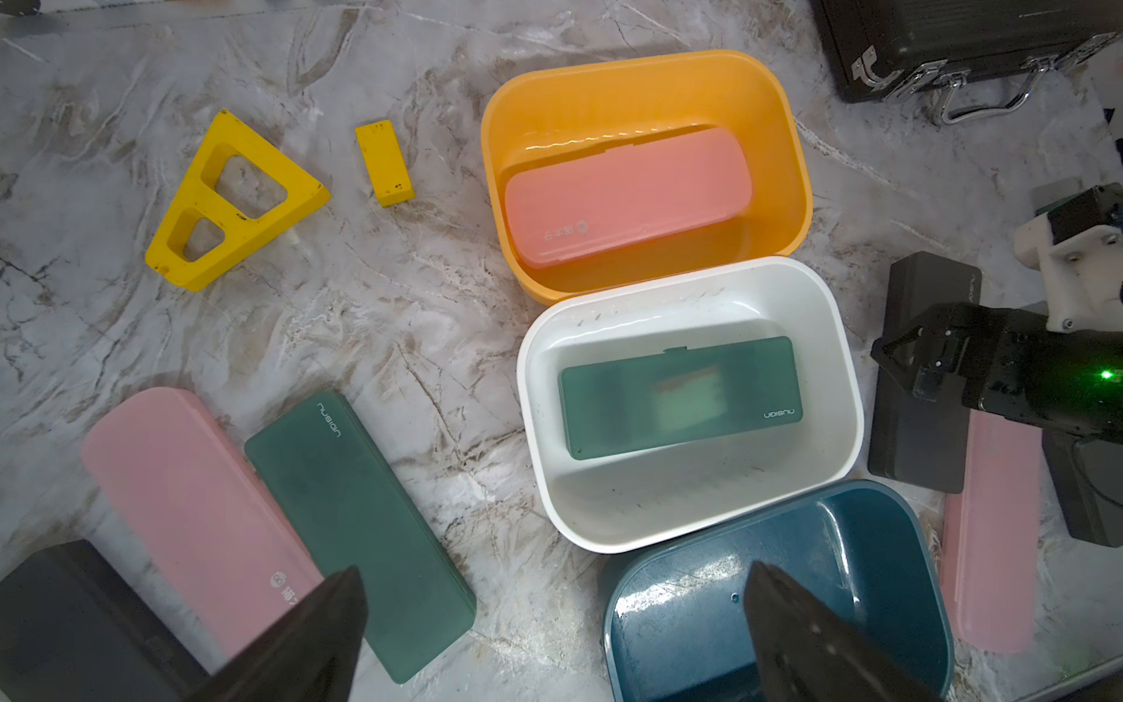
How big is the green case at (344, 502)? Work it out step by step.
True size ≈ 19.4 cm
Opposite edges: (286, 413), (442, 651)
Apparent size = √((442 - 286)² + (651 - 413)²) = 285 px
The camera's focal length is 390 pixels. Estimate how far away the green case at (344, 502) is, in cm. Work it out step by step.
Depth = focal length × true size / apparent size = 390 × 19.4 / 285 = 26.5 cm
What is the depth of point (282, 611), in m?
0.28
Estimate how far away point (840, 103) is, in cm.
39.4
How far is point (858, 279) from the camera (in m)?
0.38
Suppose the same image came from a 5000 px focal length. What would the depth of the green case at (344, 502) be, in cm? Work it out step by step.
Depth = focal length × true size / apparent size = 5000 × 19.4 / 285 = 340.4 cm
